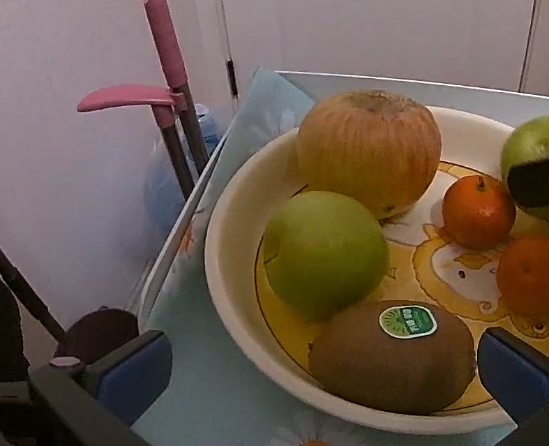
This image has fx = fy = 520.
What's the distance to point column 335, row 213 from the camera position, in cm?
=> 21.9 cm
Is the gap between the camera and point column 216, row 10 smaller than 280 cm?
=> yes
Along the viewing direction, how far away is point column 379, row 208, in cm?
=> 25.3 cm
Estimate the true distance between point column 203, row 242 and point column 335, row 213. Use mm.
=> 67 mm
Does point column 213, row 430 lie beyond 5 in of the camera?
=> yes
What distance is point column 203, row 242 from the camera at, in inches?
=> 9.7 in
